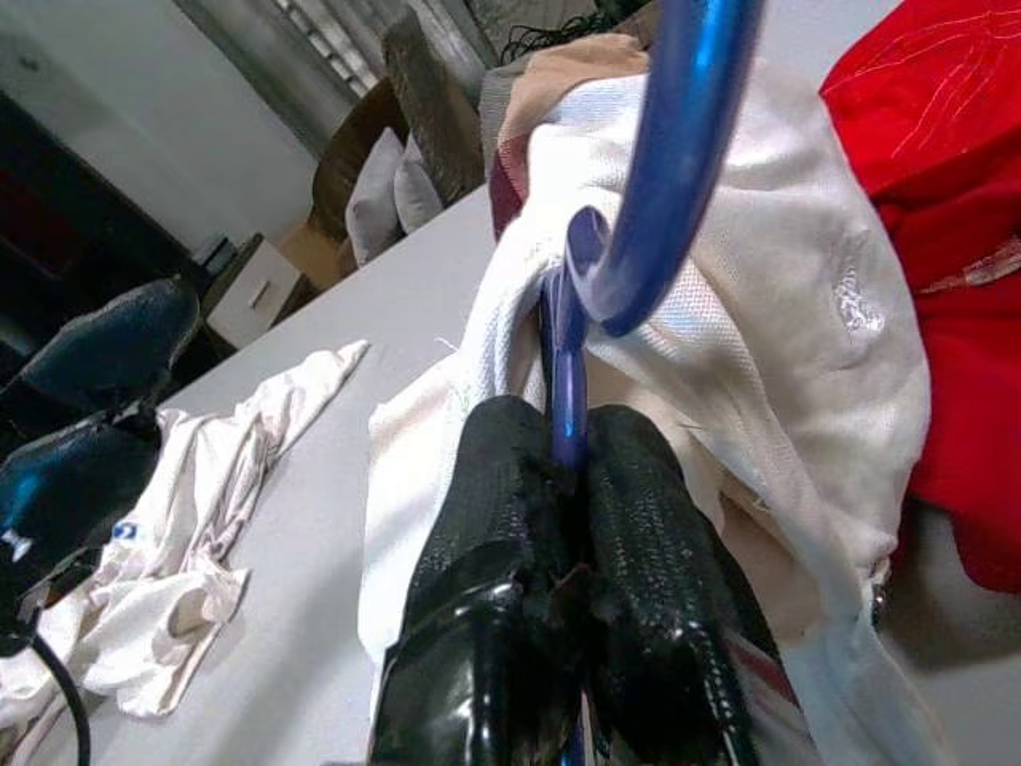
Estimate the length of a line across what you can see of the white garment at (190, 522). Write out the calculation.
Physical size ≈ 33.7 cm
Edges: (93, 691), (276, 375)
Size in the image = √((276 − 93)² + (691 − 375)²) = 365 px
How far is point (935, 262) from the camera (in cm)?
26.8
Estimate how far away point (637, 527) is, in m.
0.066
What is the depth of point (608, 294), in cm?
6.1
